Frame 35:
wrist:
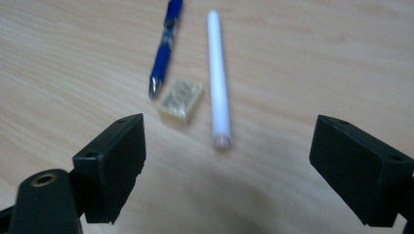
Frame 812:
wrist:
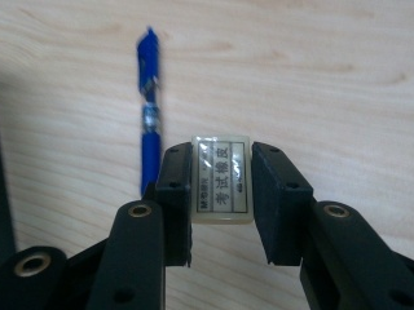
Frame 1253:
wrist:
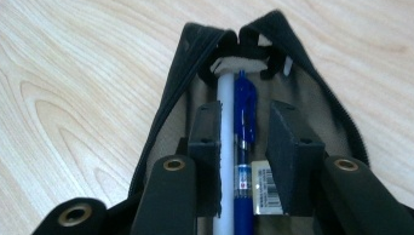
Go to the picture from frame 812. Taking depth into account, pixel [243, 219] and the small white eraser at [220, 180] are 0.017 meters apart.
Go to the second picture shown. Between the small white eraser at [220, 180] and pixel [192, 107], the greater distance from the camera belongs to pixel [192, 107].
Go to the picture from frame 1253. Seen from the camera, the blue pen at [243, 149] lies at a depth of 0.177 meters.
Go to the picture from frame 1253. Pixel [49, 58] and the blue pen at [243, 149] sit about 0.196 meters from each other.
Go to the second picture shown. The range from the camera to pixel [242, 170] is 0.108 meters.
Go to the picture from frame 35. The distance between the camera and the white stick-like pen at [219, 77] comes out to 0.167 meters.
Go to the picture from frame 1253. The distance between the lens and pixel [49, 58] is 0.244 meters.
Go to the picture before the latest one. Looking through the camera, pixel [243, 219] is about 0.097 meters away.
